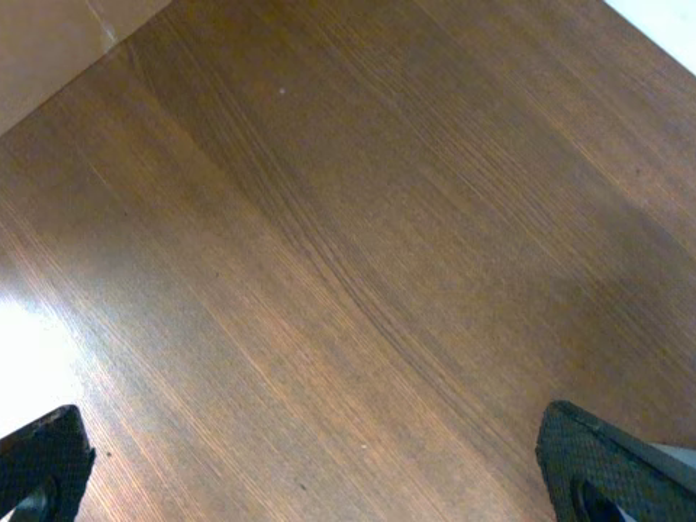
Q: Determine whether point x=619, y=79 or point x=648, y=448 is closer to the camera.
A: Point x=648, y=448 is in front.
Q: If you measured straight from point x=624, y=125 to point x=619, y=79 with a ruler, what would you get?
A: Approximately 2.1 inches.
Q: distance from camera to point x=673, y=41?
A: That's 19.8 inches.
